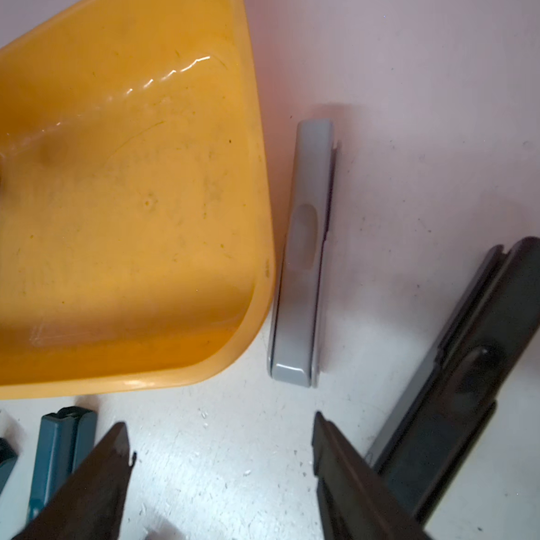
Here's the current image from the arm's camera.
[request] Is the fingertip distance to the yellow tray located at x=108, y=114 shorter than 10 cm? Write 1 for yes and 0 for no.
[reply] 0
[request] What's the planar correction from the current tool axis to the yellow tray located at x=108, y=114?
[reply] 11.7 cm left; 7.3 cm up
